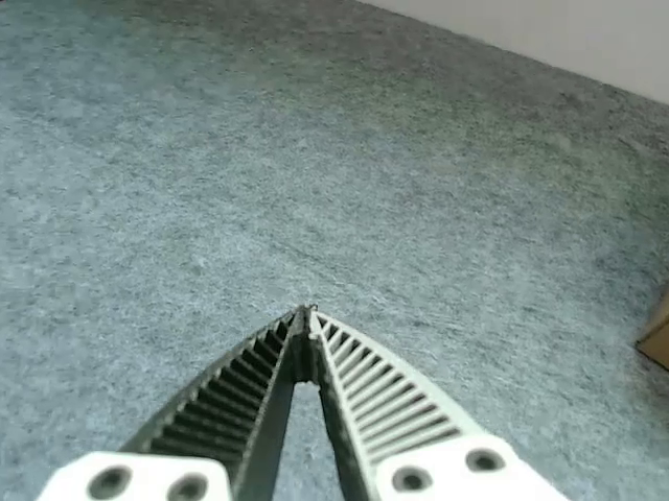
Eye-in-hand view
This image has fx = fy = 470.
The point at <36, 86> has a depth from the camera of 0.333 meters.
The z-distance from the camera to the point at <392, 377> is 0.102 meters.
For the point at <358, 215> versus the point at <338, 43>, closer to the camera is the point at <358, 215>.
